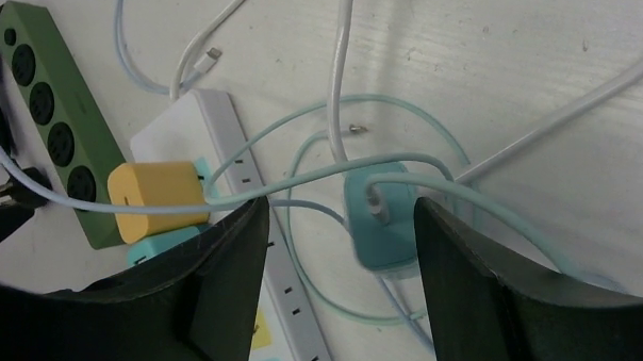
Input: In a sideways sweep starting at the far right edge of the camera view, does the gripper line up with the yellow plug at (143, 184) before or after its current spot?
Output: After.
Input: If you swept your eyes up from the bottom edge of the picture, which of the teal plug at (384, 243) or the yellow plug at (143, 184) would you come to first?
Output: The teal plug.
Input: If a flashlight at the teal plug at (384, 243) were aimed straight at the yellow plug at (143, 184), which way across the photo would its beam point, right or left?
Output: Left.
